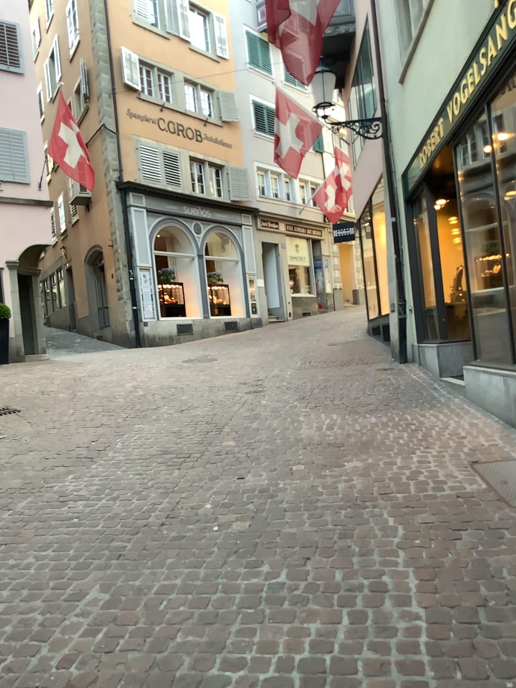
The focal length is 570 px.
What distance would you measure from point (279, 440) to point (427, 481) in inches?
63.9

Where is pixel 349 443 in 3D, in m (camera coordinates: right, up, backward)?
(0.75, -0.86, -4.61)

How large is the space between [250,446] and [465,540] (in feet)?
7.89

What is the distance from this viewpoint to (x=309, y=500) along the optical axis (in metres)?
3.49

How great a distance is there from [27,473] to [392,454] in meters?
2.91

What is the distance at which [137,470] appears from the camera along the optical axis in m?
4.49

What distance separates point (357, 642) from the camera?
81.4 inches

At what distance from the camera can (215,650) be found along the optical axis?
212 centimetres

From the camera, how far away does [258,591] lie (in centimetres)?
248

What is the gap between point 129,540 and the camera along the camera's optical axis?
10.4 ft

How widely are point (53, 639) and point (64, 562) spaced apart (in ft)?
2.37

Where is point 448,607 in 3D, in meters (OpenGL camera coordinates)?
(0.75, -1.05, -2.21)

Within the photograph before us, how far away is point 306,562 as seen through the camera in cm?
270

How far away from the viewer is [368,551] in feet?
8.96

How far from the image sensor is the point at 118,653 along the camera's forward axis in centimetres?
217

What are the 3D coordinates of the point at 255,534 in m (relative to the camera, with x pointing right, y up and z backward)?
(-0.01, -1.07, -3.06)
